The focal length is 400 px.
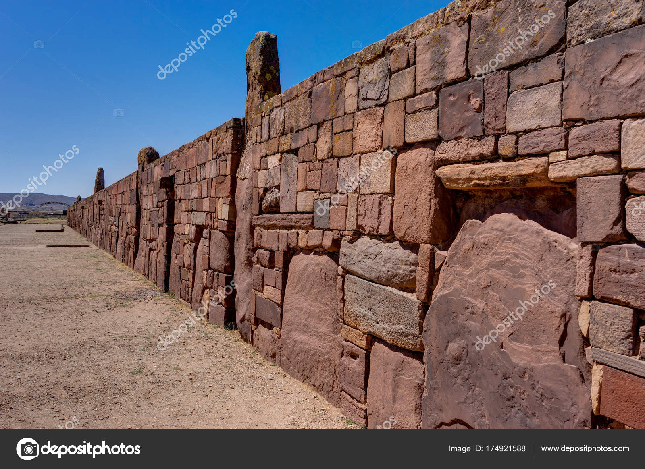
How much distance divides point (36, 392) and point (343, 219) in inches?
135

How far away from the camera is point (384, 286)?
3.23 metres

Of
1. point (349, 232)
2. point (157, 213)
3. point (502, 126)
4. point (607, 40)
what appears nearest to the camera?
point (607, 40)

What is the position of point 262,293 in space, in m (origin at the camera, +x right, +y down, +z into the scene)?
(-0.77, 0.76, 5.13)

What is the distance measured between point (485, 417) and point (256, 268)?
3409 mm

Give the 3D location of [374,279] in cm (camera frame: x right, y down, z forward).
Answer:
(43, 37, 331)

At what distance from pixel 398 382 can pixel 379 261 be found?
37.3 inches

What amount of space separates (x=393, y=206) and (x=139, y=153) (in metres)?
10.1

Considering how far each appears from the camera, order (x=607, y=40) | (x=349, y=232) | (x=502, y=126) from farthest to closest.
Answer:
(x=349, y=232), (x=502, y=126), (x=607, y=40)

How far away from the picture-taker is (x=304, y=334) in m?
4.23

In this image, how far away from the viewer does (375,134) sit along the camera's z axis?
3348 mm

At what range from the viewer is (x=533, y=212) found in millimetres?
2334

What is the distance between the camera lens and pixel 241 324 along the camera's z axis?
5645mm

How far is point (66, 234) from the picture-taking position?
26750 mm

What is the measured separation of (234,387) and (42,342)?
2.98 m

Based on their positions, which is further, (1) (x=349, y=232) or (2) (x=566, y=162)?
(1) (x=349, y=232)

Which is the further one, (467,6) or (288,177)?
(288,177)

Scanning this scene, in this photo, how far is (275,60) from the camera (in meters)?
5.71

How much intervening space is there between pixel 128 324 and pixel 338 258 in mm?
4169

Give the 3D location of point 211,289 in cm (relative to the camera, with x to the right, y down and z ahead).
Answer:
(-180, 89, 652)

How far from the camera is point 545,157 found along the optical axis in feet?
7.16

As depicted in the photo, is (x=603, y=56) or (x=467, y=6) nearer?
(x=603, y=56)

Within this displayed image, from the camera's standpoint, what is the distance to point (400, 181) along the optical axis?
10.1 ft
